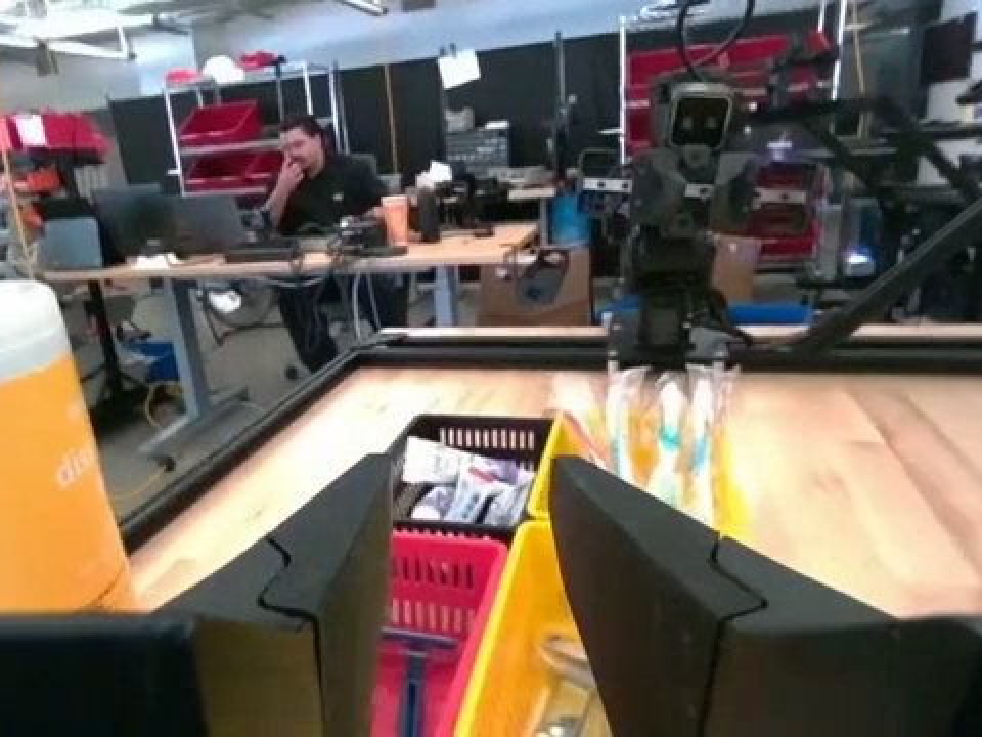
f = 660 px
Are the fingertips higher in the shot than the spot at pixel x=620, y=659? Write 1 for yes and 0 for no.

1.

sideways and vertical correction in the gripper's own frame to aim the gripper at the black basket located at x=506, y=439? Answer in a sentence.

The sideways and vertical offset from the gripper's axis to the black basket located at x=506, y=439 is 5.8cm to the right and 16.3cm down.

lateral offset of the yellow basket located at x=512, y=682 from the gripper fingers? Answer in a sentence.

The TCP must translate sideways to align with the yellow basket located at x=512, y=682, by 3.3cm to the right.

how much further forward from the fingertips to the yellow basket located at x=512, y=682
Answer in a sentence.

The axial distance from the jaws to the yellow basket located at x=512, y=682 is 13.2cm.

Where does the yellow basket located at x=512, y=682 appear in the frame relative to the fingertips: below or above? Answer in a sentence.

The yellow basket located at x=512, y=682 appears below the fingertips in the frame.

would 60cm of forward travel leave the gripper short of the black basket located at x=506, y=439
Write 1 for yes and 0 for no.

0

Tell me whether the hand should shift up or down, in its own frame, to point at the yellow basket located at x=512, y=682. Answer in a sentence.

In the end effector's frame, the vertical direction toward the yellow basket located at x=512, y=682 is down.

